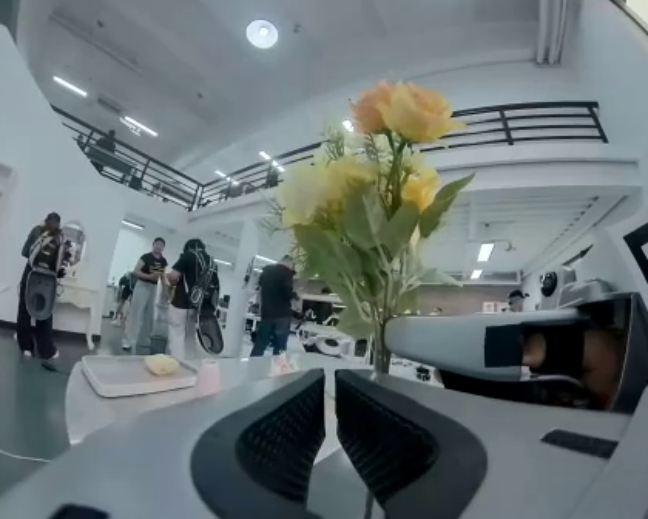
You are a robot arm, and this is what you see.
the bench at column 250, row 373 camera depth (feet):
2.5
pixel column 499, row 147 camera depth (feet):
6.4
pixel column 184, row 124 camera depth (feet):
15.3
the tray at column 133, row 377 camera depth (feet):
1.5
